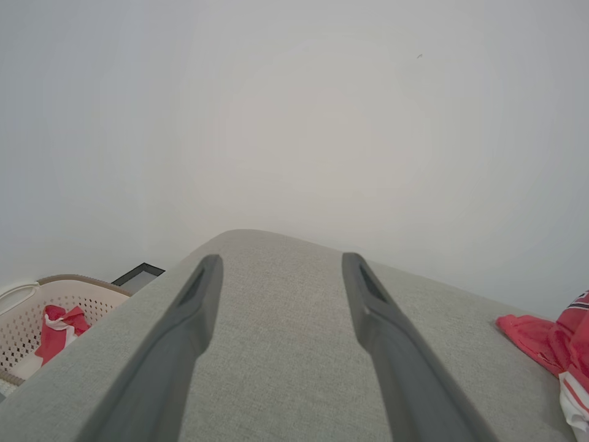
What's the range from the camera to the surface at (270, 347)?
~0.309 m

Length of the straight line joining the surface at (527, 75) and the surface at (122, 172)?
~0.864 m

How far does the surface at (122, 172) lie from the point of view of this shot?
~0.742 m

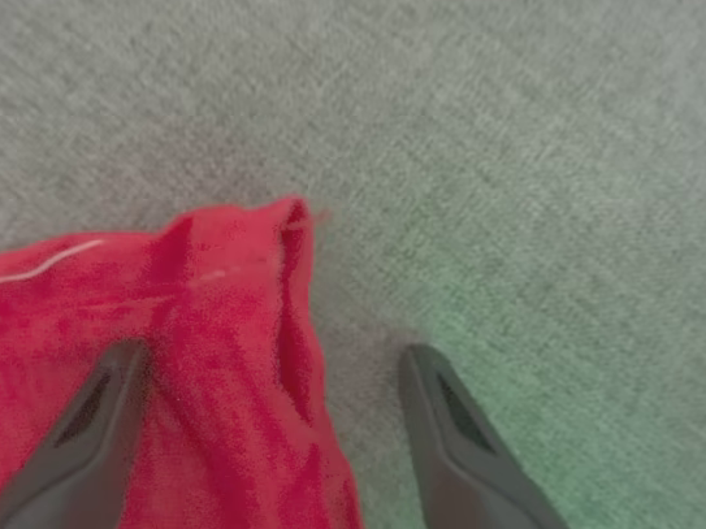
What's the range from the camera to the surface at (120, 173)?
~0.104 m

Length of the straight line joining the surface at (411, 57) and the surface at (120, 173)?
~0.056 m

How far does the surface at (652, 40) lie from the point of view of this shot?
~0.138 m

